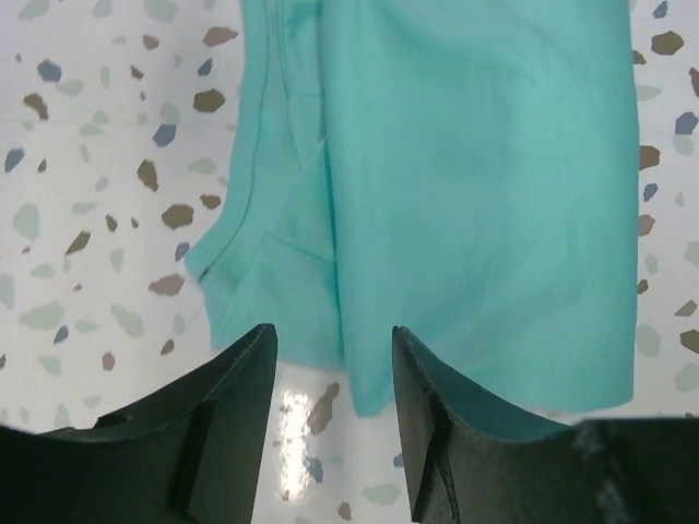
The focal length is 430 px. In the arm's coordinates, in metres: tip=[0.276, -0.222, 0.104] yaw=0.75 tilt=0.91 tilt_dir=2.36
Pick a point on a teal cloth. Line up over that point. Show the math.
Teal cloth: at (435, 164)
Going straight down, the gripper lands at: (346, 322)
Gap right in the picture ≈ 0.045 m
Gap up in the picture ≈ 0.079 m
Picture right, in the arm's axes = (cos(yaw), sin(yaw)) = (cos(0.75), sin(0.75)) = (0.732, 0.682)
Picture up, in the arm's axes = (-sin(yaw), cos(yaw)) = (-0.682, 0.732)
Move = gap right × picture right + gap up × picture up = 0.045 × (0.732, 0.682) + 0.079 × (-0.682, 0.732) = (-0.021, 0.089) m
Goal = tip + move = (0.276, -0.222) + (-0.021, 0.089) = (0.255, -0.133) m
Length of the move = √((-0.021)² + 0.089²) = 0.091 m
Lined up already (within 0.02 m)? 0.091 ≥ 0.02, so no
